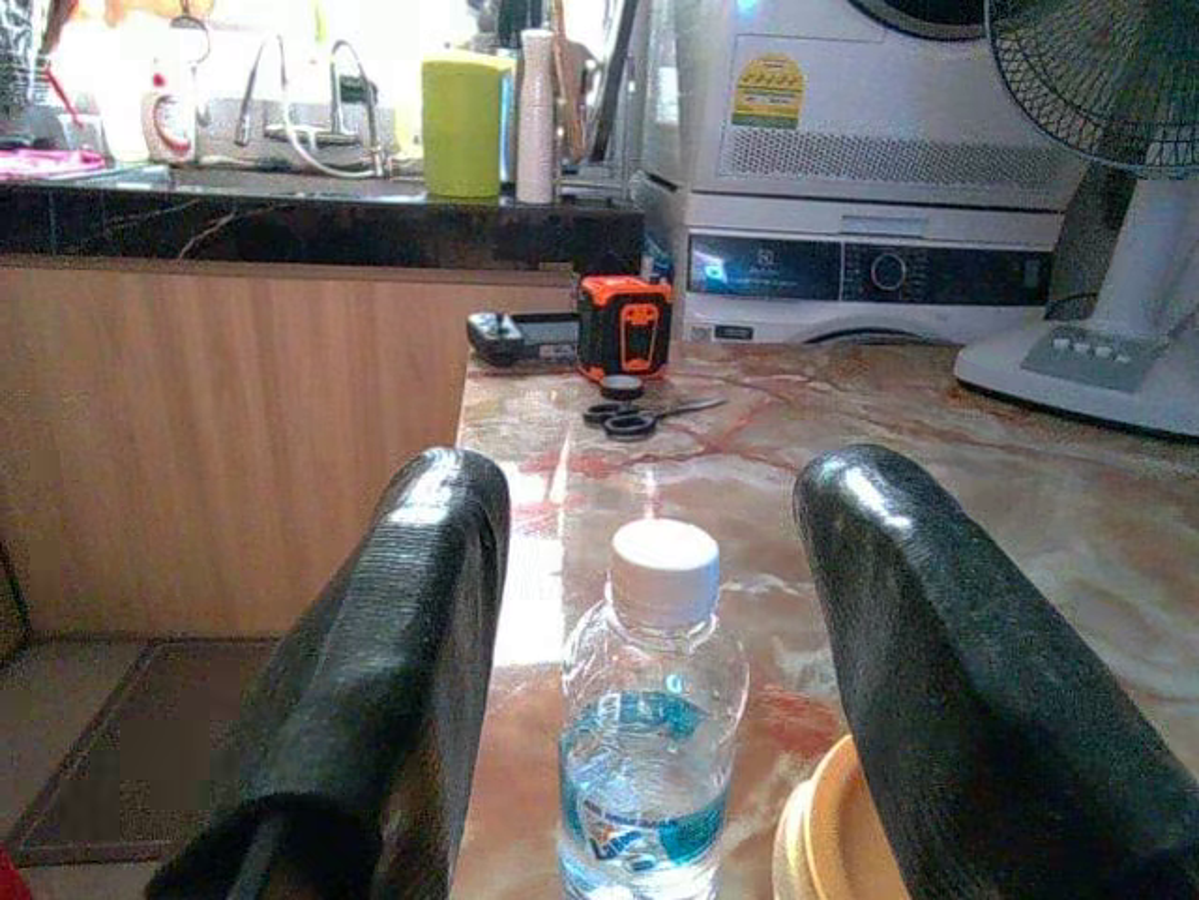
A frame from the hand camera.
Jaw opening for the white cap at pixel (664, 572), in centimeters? around 2.9 cm
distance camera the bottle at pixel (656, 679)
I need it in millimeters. around 207 mm
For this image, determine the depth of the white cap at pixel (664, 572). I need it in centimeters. around 19.8 cm
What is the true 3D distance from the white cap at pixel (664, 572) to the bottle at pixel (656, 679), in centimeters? around 3.2 cm
